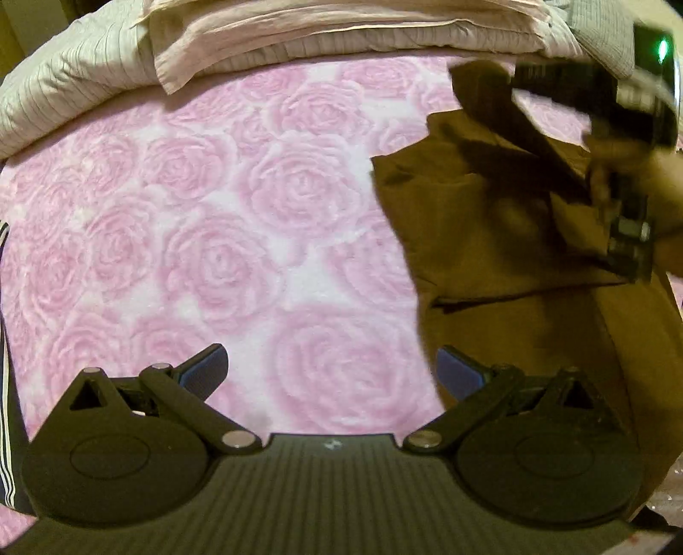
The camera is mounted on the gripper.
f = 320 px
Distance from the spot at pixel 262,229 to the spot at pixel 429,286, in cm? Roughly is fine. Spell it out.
Seventeen centimetres.
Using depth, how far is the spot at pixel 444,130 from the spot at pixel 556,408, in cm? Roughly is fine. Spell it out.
Thirty-nine centimetres.
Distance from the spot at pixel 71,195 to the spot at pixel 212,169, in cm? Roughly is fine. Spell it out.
Twenty-four centimetres.
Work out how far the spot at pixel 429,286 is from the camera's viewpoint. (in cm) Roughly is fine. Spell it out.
Twenty-eight centimetres.
